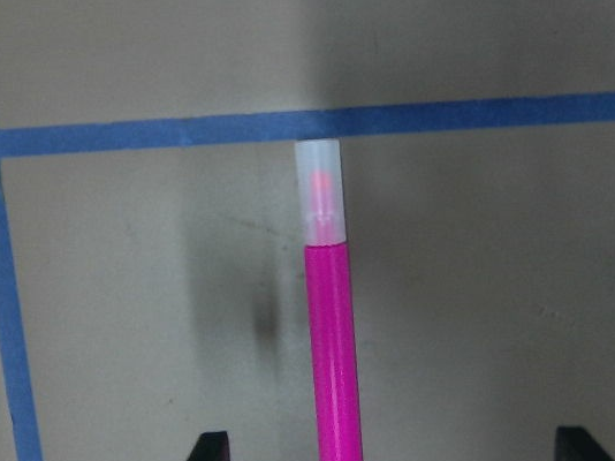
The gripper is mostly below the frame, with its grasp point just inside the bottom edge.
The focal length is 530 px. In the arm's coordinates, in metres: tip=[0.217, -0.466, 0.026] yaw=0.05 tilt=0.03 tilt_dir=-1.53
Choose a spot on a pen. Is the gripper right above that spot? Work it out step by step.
Pen: at (317, 156)
Going straight down, the gripper lands at: (382, 399)
Offset right in the image ≈ -0.020 m
Offset up in the image ≈ 0.084 m
Image right, in the arm's axes = (cos(yaw), sin(yaw)) = (cos(0.05), sin(0.05)) = (0.999, 0.050)
Image up, in the arm's axes = (-sin(yaw), cos(yaw)) = (-0.050, 0.999)
Move = offset right × image right + offset up × image up = -0.020 × (0.999, 0.050) + 0.084 × (-0.050, 0.999) = (-0.024, 0.083) m
New position = tip + move = (0.217, -0.466) + (-0.024, 0.083) = (0.193, -0.383) m
Distance to move = √((-0.024)² + 0.083²) = 0.086 m
Lined up (within 0.02 m)? 0.086 ≥ 0.02, so no
